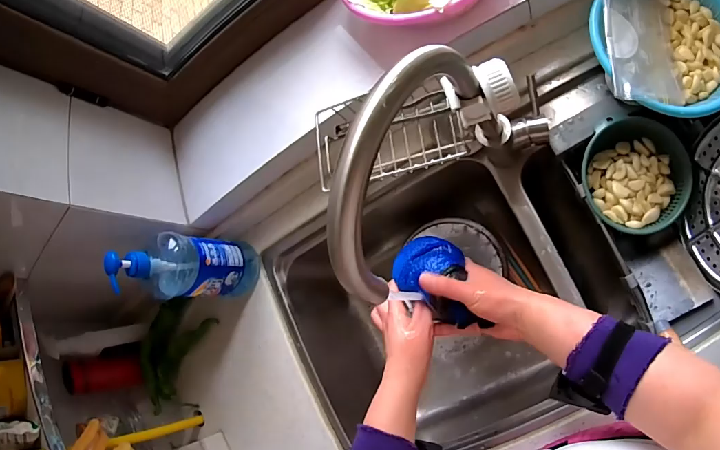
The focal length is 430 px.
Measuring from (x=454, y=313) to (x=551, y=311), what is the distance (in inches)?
4.30

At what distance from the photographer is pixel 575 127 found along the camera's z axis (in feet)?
1.722

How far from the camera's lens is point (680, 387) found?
251 mm

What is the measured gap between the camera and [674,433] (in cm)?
25.3

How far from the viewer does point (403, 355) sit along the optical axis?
1.466ft

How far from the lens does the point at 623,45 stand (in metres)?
0.421

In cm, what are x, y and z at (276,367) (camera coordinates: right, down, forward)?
(-14.7, 23.8, 68.0)

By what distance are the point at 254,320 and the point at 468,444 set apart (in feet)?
1.323

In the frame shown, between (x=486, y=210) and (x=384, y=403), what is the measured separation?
450mm

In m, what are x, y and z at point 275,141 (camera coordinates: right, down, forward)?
(-0.124, -0.119, 0.599)

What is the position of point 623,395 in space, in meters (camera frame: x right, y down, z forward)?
(0.226, 0.154, 0.299)

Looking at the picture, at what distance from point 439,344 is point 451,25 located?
561 millimetres

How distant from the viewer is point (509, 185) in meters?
0.560

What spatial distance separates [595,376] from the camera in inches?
12.96

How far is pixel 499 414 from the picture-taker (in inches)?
24.14

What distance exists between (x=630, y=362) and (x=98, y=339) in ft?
3.067

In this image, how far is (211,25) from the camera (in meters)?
0.595
